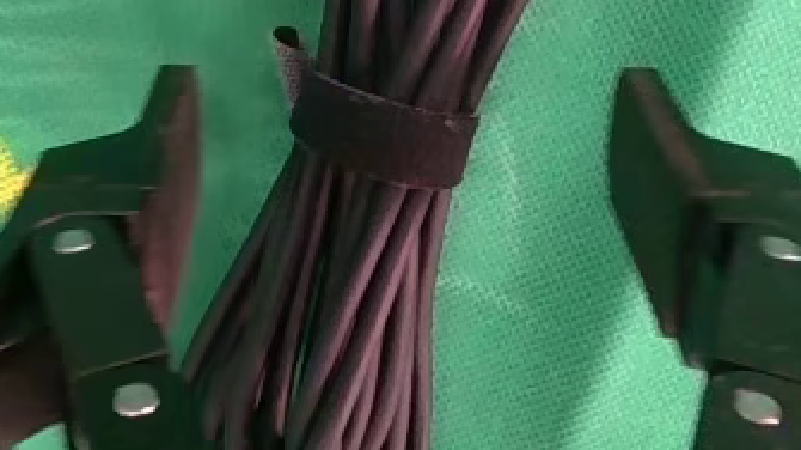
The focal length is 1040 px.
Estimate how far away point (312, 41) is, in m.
0.176
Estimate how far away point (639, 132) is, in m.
0.149
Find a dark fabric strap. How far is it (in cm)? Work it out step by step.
Location: (378, 135)
Endpoints: (286, 85), (466, 168)
Span in the image = √((466 − 286)² + (168 − 85)²) = 198 px
Real span ≈ 3.0 cm
Depth = focal length × real span ÷ span in the image = 1040 × 3.0 ÷ 198 = 15.8 cm
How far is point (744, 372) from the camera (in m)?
0.097
